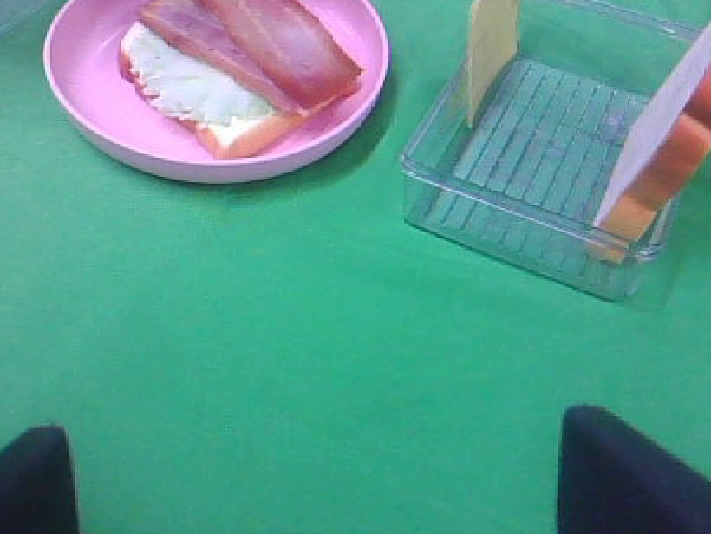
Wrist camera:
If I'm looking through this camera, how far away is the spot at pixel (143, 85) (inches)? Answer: About 19.6 in.
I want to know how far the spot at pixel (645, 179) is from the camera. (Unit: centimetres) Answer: Looks like 42.1 cm.
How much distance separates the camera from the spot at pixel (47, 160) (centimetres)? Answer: Its depth is about 48.3 cm.
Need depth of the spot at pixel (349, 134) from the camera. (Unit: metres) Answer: It's 0.489 m away.
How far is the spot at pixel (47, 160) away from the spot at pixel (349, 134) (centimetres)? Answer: roughly 17.2 cm
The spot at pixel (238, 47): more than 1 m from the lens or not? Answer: No.
